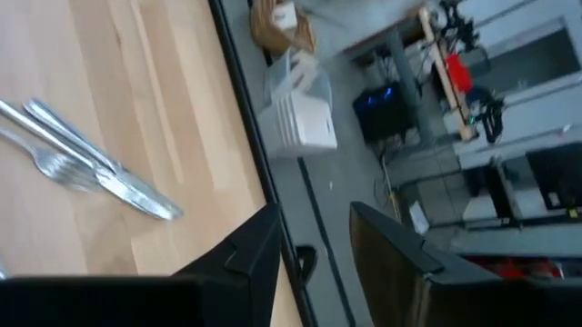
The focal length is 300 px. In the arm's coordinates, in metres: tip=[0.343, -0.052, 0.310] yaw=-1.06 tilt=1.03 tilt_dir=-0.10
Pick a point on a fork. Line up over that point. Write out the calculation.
Fork: pixel (61, 168)
Spot straight below the gripper: (96, 264)
Error right in the picture ≈ -0.058 m
Error up in the picture ≈ 0.097 m
Picture right, in the arm's axes = (cos(yaw), sin(yaw)) = (cos(-1.06), sin(-1.06)) = (0.489, -0.872)
Picture up, in the arm's axes = (-sin(yaw), cos(yaw)) = (0.872, 0.489)
Move = error right × picture right + error up × picture up = -0.058 × (0.489, -0.872) + 0.097 × (0.872, 0.489) = (0.056, 0.098) m
New position = tip + move = (0.343, -0.052) + (0.056, 0.098) = (0.399, 0.046) m
Distance to move = √(0.056² + 0.098²) = 0.113 m
Already lined up (within 0.02 m)? 0.113 ≥ 0.02, so no
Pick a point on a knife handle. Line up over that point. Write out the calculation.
Knife handle: pixel (37, 108)
Spot straight below the gripper: (96, 264)
Error right in the picture ≈ -0.096 m
Error up in the picture ≈ 0.156 m
Picture right, in the arm's axes = (cos(yaw), sin(yaw)) = (cos(-1.06), sin(-1.06)) = (0.489, -0.872)
Picture up, in the arm's axes = (-sin(yaw), cos(yaw)) = (0.872, 0.489)
Move = error right × picture right + error up × picture up = -0.096 × (0.489, -0.872) + 0.156 × (0.872, 0.489) = (0.089, 0.160) m
New position = tip + move = (0.343, -0.052) + (0.089, 0.160) = (0.432, 0.108) m
Distance to move = √(0.089² + 0.160²) = 0.183 m
Already lined up (within 0.02 m)? 0.183 ≥ 0.02, so no
